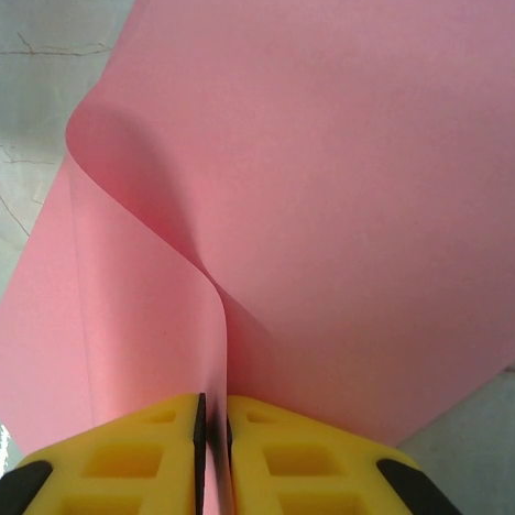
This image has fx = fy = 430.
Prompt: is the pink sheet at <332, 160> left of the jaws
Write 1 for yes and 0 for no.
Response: 0

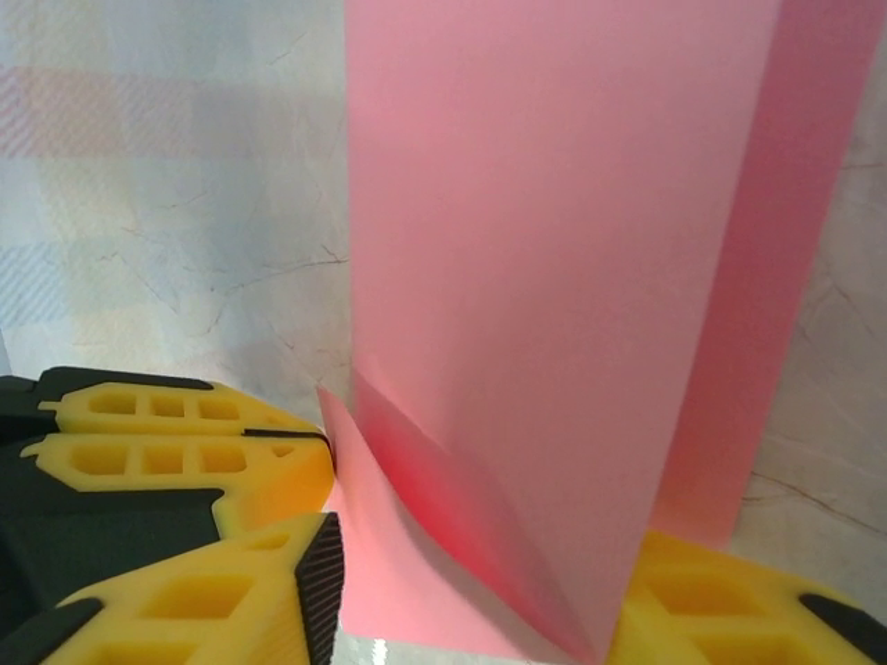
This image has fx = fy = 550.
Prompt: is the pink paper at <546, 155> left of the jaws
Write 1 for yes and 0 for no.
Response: 0

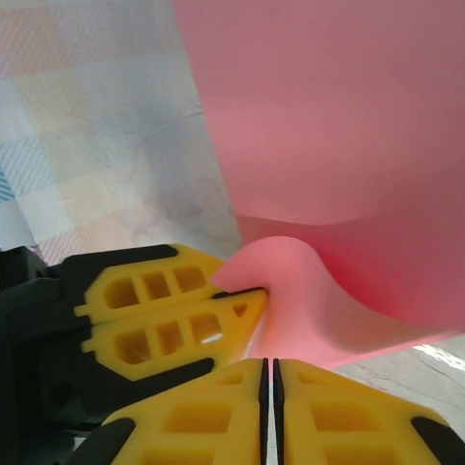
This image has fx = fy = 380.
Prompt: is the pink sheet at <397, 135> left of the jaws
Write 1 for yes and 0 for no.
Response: 0

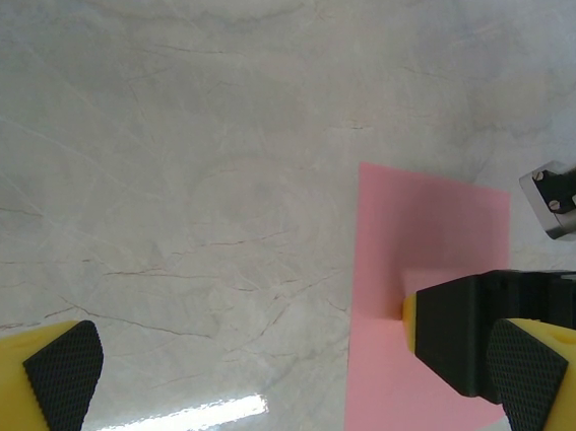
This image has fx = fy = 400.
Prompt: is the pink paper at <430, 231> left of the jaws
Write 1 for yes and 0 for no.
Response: 0

